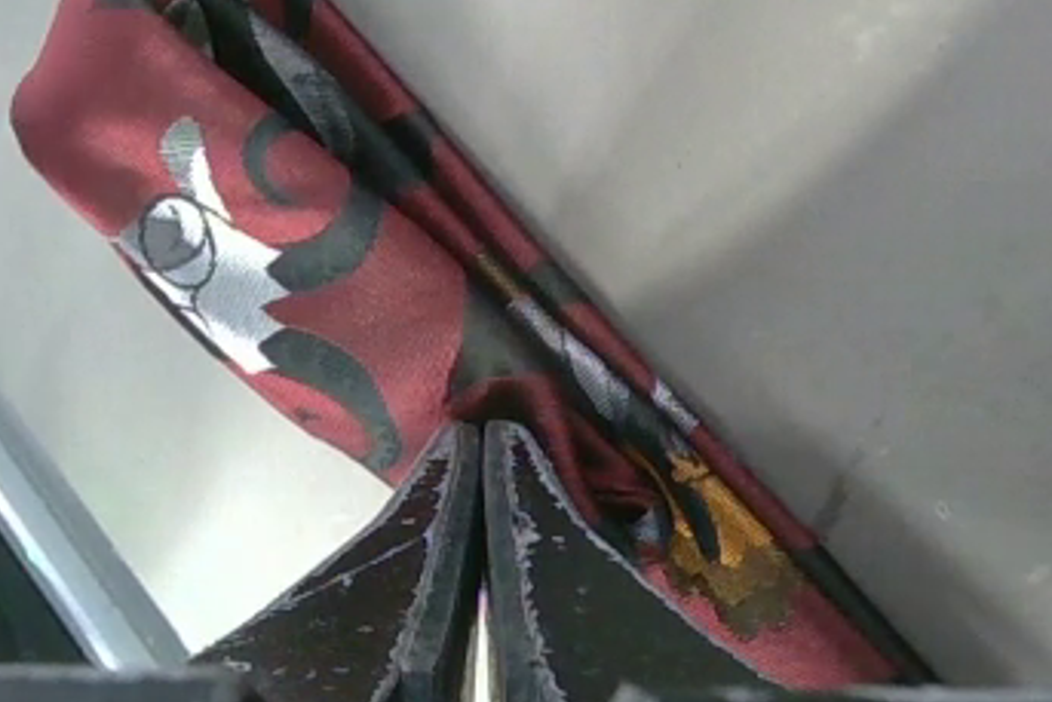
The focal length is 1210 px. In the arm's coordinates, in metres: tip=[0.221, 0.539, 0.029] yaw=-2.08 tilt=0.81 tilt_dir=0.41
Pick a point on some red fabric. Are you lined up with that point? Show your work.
Red fabric: at (210, 111)
Where the gripper would land if it went straight down: (547, 411)
Offset right in the image ≈ -0.035 m
Offset up in the image ≈ 0.039 m
Image right, in the arm's axes = (cos(yaw), sin(yaw)) = (cos(-2.08), sin(-2.08)) = (-0.487, -0.873)
Image up, in the arm's axes = (-sin(yaw), cos(yaw)) = (0.873, -0.487)
Move = offset right × image right + offset up × image up = -0.035 × (-0.487, -0.873) + 0.039 × (0.873, -0.487) = (0.051, 0.012) m
New position = tip + move = (0.221, 0.539) + (0.051, 0.012) = (0.272, 0.551) m
Distance to move = √(0.051² + 0.012²) = 0.052 m
Lined up (within 0.02 m)? 0.052 ≥ 0.02, so no
